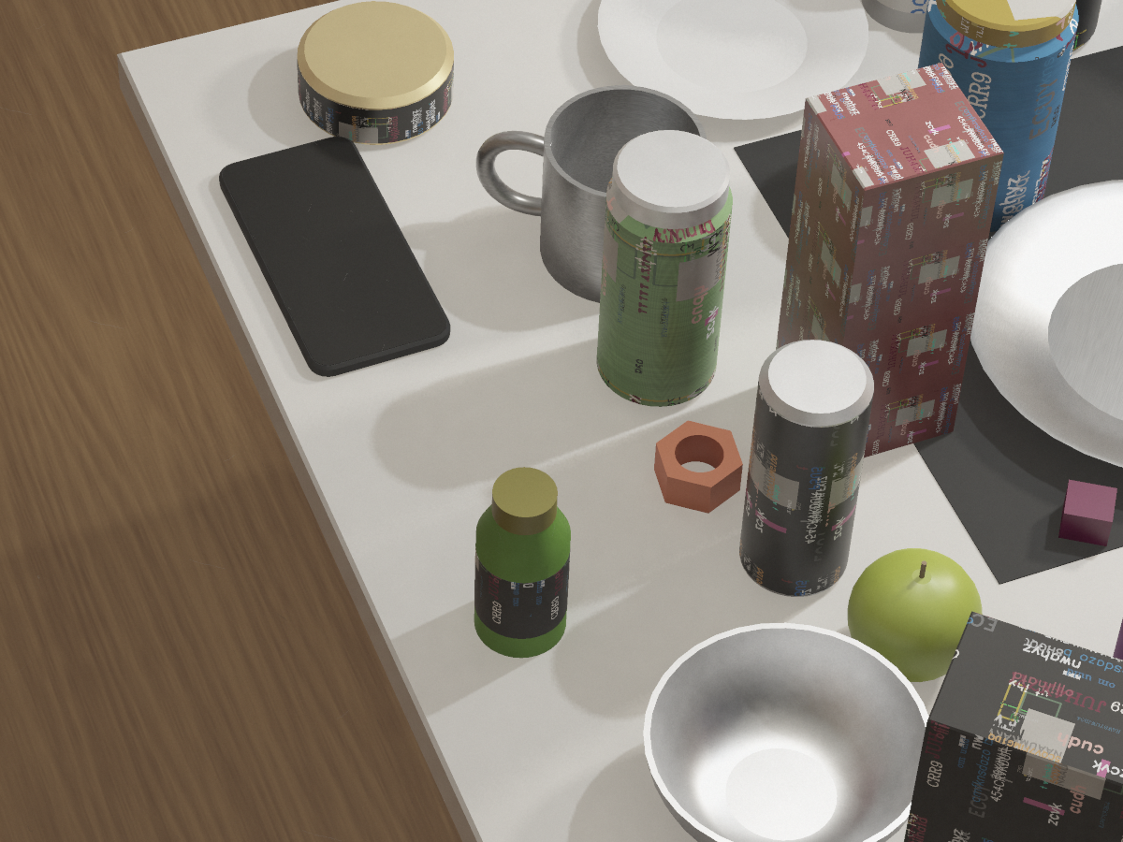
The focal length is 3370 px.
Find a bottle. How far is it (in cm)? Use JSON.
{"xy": [522, 566], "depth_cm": 155.2}
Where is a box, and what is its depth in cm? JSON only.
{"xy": [893, 241], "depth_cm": 157.1}
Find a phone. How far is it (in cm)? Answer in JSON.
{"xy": [333, 256], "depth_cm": 176.0}
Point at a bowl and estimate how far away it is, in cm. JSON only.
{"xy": [785, 738], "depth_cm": 157.1}
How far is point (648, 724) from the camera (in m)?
1.521
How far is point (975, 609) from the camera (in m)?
1.574
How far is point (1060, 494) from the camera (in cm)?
167.9
